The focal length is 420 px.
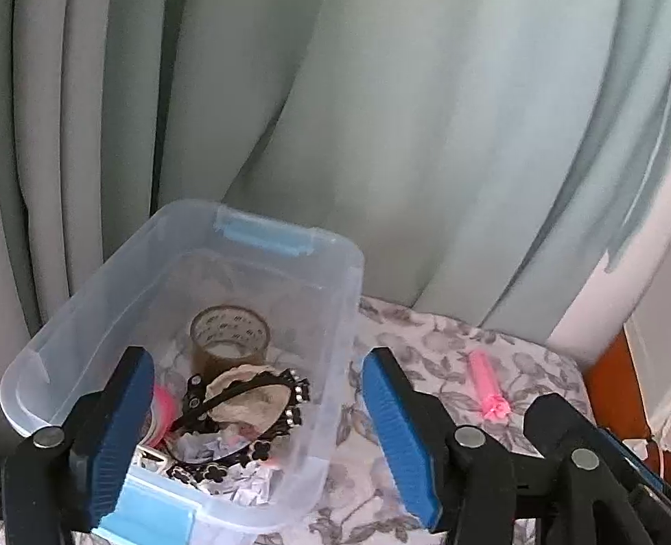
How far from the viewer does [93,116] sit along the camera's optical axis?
287mm

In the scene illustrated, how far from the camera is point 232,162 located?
0.519 metres

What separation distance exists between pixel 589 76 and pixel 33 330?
0.628m

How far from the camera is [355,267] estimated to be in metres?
0.395

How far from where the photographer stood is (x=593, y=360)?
1.942 feet

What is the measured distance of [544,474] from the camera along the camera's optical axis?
7.6cm

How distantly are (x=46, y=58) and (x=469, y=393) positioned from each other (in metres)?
0.569

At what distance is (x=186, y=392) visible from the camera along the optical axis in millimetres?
418

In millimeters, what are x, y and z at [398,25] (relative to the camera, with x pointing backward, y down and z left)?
(-373, -246, -75)

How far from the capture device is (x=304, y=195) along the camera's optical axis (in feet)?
1.717

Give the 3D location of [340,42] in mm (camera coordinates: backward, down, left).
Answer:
(-395, -238, -14)

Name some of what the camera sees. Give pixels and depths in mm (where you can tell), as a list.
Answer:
- tape roll (230, 335): 451 mm
- curtain (326, 16): 380 mm
- clear bin (330, 397)

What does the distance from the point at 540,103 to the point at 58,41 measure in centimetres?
44.9

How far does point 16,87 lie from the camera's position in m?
0.217

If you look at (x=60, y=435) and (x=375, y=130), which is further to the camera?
(x=375, y=130)

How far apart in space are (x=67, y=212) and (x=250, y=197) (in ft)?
0.918

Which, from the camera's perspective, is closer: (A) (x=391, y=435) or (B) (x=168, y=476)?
(A) (x=391, y=435)

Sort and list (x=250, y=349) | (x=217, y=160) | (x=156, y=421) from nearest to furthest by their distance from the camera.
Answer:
(x=156, y=421)
(x=250, y=349)
(x=217, y=160)
